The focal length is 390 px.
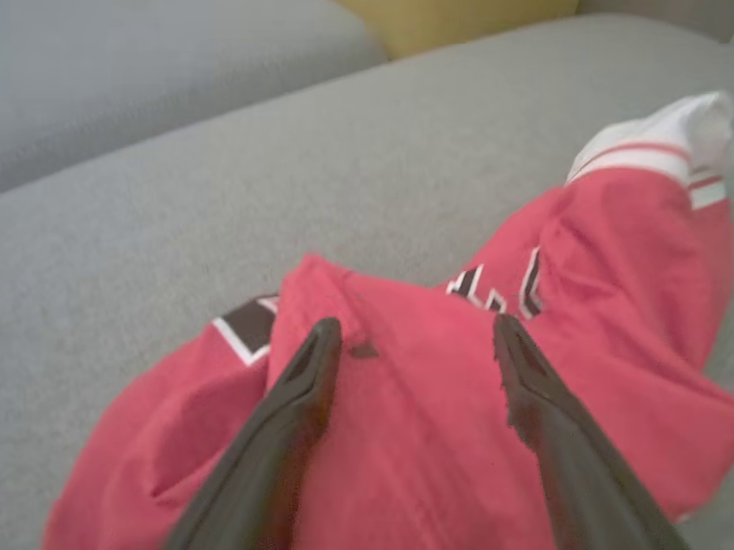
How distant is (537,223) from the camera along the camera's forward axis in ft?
0.560

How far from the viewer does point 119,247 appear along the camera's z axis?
215 millimetres

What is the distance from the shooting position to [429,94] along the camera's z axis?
1.000 ft

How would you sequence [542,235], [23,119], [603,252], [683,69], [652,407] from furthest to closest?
[23,119]
[683,69]
[542,235]
[603,252]
[652,407]

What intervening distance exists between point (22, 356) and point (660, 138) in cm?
28.2

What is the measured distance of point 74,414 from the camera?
157mm

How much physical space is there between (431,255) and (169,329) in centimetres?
12.3

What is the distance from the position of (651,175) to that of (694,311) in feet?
0.181

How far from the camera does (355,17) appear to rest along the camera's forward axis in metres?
0.546

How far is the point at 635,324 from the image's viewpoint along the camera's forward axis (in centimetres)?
11.9

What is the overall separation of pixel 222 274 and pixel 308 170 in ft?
0.287

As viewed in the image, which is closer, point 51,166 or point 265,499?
point 265,499

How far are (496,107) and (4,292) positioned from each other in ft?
1.038

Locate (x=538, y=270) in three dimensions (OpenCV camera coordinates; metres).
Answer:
(0.072, -0.002, 0.156)

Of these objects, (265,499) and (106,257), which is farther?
(106,257)

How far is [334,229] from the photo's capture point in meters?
0.208

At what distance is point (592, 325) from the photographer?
0.128 metres

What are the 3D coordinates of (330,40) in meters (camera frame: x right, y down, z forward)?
(-0.044, -0.287, 0.491)

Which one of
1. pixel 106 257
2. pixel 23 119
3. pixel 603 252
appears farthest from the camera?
pixel 23 119

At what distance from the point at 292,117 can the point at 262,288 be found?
16.4cm

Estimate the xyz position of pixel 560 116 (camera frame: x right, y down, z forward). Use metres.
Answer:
(0.142, -0.117, 0.272)

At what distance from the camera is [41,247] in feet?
0.732

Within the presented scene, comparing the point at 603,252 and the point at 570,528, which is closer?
the point at 570,528
